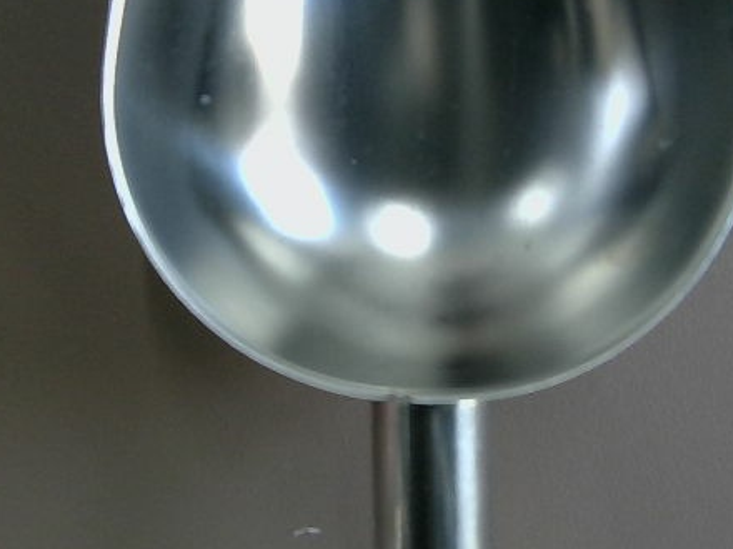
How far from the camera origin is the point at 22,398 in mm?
168

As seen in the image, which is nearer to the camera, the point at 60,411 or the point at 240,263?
the point at 240,263

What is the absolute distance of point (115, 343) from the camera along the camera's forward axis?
0.541 ft

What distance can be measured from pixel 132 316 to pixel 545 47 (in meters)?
0.099

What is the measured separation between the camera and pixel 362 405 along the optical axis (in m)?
0.166

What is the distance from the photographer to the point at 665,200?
5.09 inches

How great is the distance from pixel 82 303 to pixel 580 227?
0.339ft

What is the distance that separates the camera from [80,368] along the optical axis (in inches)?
6.54

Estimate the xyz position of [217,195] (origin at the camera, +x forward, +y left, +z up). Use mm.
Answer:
(126, 25, 13)

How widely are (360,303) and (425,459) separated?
0.029 metres

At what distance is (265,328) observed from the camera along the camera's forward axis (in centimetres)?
12.0

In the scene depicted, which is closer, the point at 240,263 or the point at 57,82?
the point at 240,263

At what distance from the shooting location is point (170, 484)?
170mm

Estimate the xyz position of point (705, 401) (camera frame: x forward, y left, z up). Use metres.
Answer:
(0.164, -0.071, -0.027)

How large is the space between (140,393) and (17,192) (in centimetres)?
5.0

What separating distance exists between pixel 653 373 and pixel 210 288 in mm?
96

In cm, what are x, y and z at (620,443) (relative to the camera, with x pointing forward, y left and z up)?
(16.6, -5.4, -3.6)

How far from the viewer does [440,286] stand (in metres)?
0.127

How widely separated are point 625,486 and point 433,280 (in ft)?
0.244

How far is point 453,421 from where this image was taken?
0.109 metres

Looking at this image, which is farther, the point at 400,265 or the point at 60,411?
the point at 60,411
